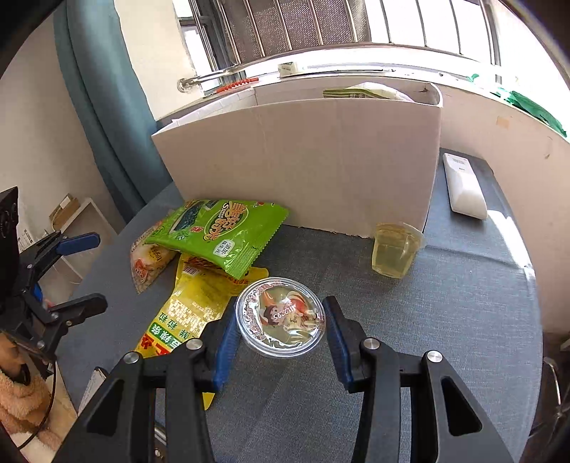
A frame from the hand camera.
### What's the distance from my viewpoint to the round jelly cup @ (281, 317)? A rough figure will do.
I'd say 10 centimetres.

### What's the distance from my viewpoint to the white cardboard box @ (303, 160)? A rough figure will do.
I'd say 15 centimetres.

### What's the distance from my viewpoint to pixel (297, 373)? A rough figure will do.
I'd say 12 centimetres.

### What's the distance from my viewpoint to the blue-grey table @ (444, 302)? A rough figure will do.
I'd say 13 centimetres.

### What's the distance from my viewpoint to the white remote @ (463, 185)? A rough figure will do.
I'd say 17 centimetres.

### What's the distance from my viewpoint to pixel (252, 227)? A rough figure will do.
I'd say 17 centimetres.

